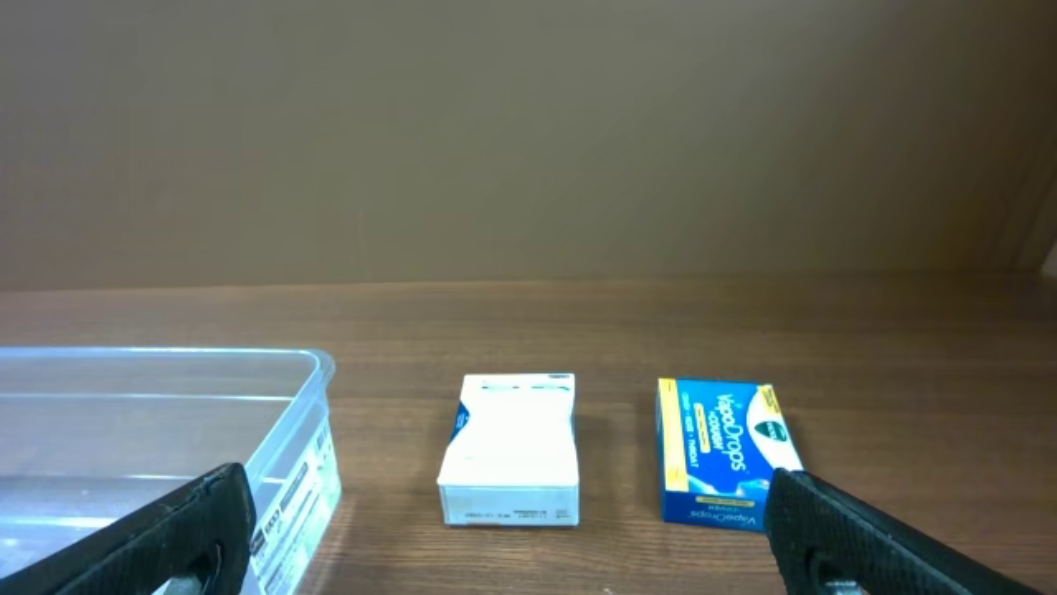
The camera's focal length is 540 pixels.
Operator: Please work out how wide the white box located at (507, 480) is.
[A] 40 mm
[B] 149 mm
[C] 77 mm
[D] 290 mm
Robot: C
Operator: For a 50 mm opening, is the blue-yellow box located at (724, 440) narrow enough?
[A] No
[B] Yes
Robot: A
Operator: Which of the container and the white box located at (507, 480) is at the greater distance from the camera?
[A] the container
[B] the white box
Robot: A
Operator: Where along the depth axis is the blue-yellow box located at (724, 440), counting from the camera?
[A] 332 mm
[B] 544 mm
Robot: A
